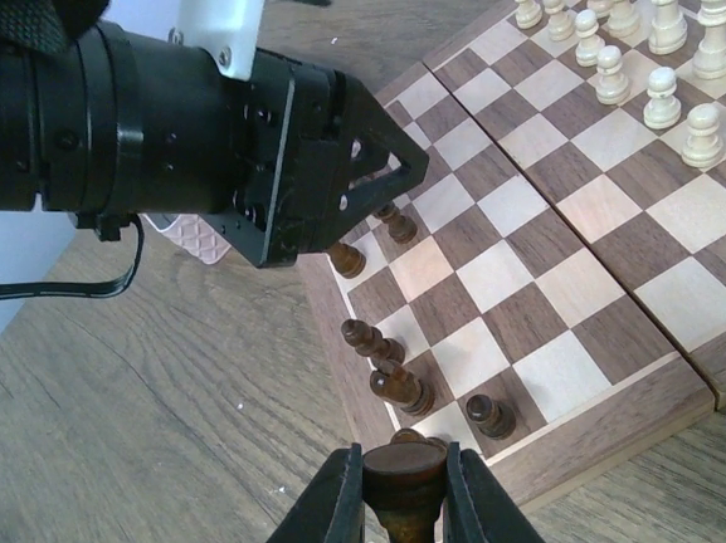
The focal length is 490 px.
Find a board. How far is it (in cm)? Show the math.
Location: (500, 304)
Edge pixels: (351, 423), (572, 230)
Size in pixels = √((572 - 351)² + (423 - 230)²) = 293 px
True size ≈ 14.3 cm
Distance = focal length · true size / size in pixels = 490 · 14.3 / 293 = 23.9 cm
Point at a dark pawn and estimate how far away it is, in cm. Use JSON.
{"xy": [493, 417], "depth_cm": 19.1}
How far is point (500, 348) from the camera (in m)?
0.23
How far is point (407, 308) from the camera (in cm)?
26.1
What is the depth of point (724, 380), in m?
0.18
